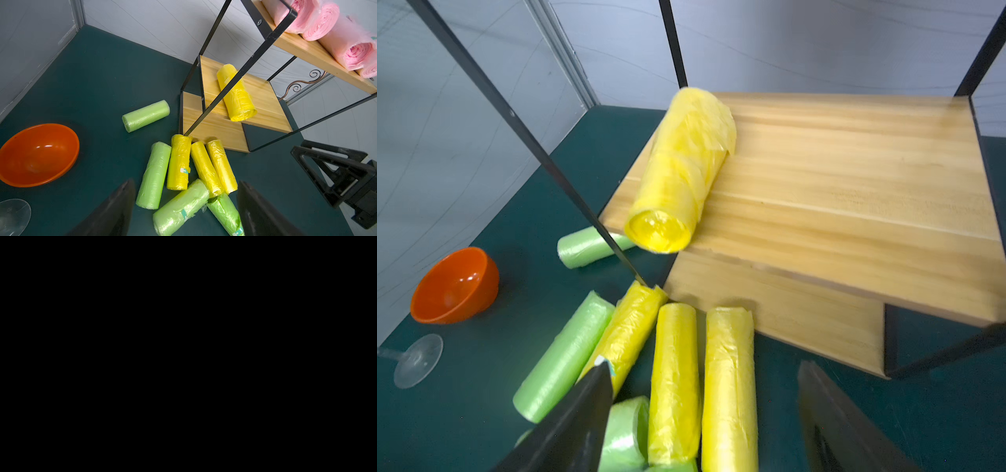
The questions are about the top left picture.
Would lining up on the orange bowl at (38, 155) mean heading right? No.
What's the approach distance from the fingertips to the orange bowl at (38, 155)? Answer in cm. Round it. 14
